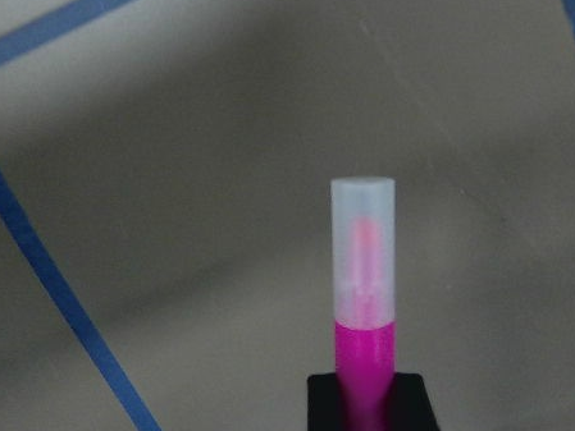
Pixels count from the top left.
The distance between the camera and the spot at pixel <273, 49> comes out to 8.3 in.
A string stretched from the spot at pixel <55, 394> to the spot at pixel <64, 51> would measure 5.8 in.
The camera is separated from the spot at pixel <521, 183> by 8.5 in.
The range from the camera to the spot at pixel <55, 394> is 10.5 in.
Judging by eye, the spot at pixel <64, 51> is 8.7 in from the camera.
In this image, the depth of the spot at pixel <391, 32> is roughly 8.1 in.
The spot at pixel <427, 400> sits 5.6 in from the camera.
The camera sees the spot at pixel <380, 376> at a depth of 5.9 in.
